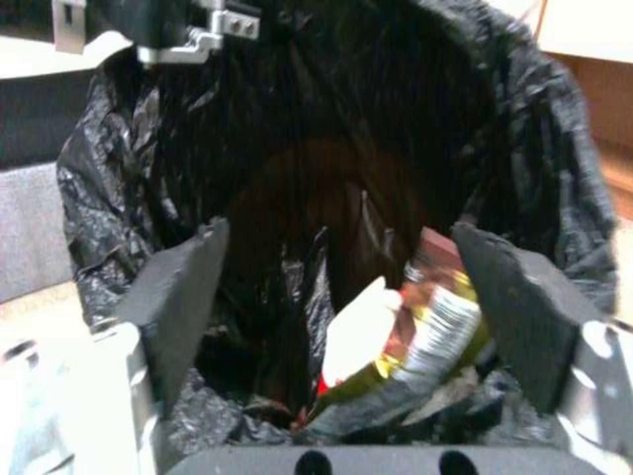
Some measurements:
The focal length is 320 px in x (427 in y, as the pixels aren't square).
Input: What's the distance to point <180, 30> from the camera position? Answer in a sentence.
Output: From the viewpoint of this photo, point <180, 30> is 17.8 centimetres away.
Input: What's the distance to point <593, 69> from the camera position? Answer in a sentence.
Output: From the viewpoint of this photo, point <593, 69> is 105.6 centimetres away.
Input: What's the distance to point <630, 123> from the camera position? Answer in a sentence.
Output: From the viewpoint of this photo, point <630, 123> is 101.7 centimetres away.
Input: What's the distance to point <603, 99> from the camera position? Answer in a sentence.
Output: From the viewpoint of this photo, point <603, 99> is 105.8 centimetres away.
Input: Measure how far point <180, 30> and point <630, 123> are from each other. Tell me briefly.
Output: Straight-line distance, point <180, 30> to point <630, 123>: 137.5 centimetres.
